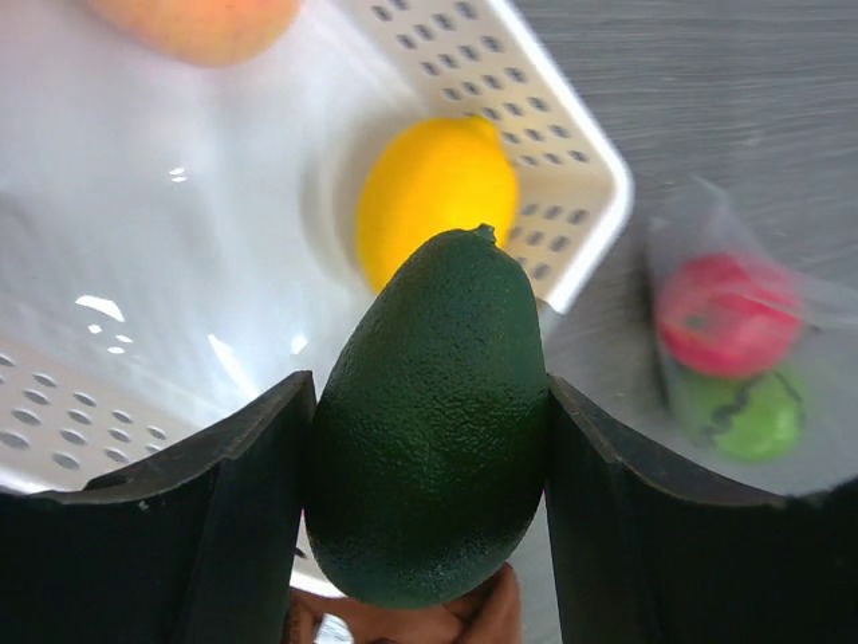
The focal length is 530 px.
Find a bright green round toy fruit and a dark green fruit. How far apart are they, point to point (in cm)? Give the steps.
Bright green round toy fruit: at (748, 419), depth ≈ 34.1 cm
Dark green fruit: at (424, 472), depth ≈ 10.7 cm
Gap in the image plane ≈ 21.3 cm
Depth gap = 34.1 − 10.7 = 23.4 cm
Distance = √(gap in the image plane² + depth gap²) = √(21.3² + 23.4²) = 31.6 cm
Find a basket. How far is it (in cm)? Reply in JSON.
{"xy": [168, 201], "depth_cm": 21.3}
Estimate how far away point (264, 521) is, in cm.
10.3
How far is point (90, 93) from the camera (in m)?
0.19
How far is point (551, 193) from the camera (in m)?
0.25
